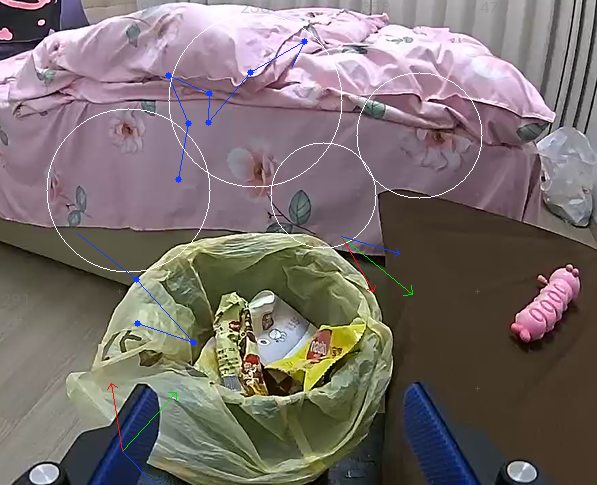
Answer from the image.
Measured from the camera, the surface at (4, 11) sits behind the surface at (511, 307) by 0.923 meters.
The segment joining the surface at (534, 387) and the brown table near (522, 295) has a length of 0.127 meters.
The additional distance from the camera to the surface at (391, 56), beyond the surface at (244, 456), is 0.366 meters.
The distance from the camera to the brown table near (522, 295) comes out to 0.389 meters.
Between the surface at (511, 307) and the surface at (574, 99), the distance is 2.214 meters.
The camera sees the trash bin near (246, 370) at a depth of 0.348 meters.
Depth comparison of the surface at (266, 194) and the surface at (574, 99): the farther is the surface at (574, 99).
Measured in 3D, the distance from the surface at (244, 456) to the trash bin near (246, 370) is 0.095 meters.
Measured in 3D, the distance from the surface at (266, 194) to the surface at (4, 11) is 1.633 meters.
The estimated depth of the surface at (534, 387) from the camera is 0.286 meters.
